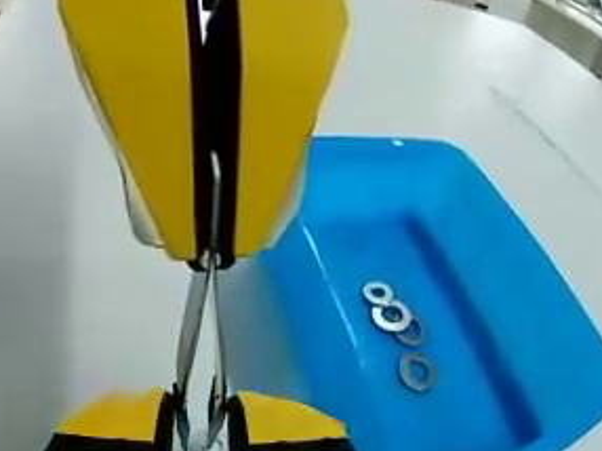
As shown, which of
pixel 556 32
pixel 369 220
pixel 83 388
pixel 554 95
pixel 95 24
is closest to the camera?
pixel 95 24

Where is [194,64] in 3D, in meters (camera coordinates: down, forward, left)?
(-0.025, 0.064, 0.016)

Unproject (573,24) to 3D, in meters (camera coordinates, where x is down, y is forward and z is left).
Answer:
(-1.358, 2.566, -2.075)

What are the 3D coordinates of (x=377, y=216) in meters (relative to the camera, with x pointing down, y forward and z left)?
(-0.005, 0.255, -0.044)

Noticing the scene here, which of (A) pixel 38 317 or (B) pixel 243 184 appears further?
(A) pixel 38 317

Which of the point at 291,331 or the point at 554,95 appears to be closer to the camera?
the point at 291,331

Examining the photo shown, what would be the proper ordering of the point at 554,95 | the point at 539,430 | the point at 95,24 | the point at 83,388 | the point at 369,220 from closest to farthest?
the point at 95,24 < the point at 83,388 < the point at 539,430 < the point at 369,220 < the point at 554,95

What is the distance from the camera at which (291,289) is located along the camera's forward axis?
0.19m

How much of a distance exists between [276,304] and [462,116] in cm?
30.9

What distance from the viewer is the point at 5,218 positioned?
191 millimetres

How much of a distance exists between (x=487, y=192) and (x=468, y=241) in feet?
0.09

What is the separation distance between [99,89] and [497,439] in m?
0.20

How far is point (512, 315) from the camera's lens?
0.20 metres

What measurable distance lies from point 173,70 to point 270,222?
0.03 meters

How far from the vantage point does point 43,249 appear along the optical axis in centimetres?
18.5

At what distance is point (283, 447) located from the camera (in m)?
0.08

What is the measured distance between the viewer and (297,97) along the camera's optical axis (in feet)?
0.23

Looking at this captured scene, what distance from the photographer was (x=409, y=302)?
0.720 feet

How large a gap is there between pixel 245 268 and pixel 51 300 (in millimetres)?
91

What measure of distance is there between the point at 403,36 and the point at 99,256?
1.724 feet

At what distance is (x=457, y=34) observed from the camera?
685mm

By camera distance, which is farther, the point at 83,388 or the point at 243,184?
the point at 83,388

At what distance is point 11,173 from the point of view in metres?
0.21
